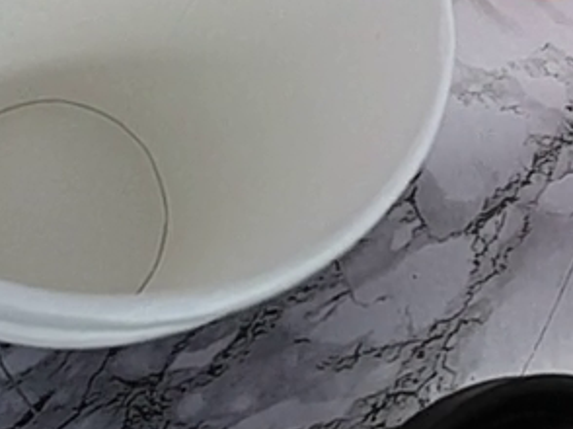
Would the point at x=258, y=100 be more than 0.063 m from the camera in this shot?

yes

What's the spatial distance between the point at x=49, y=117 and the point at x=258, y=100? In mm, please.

around 73 mm

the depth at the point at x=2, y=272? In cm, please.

around 15.6 cm

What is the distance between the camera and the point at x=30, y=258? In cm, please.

around 16.0 cm

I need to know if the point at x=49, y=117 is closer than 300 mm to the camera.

yes

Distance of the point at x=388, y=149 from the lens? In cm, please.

around 7.9 cm

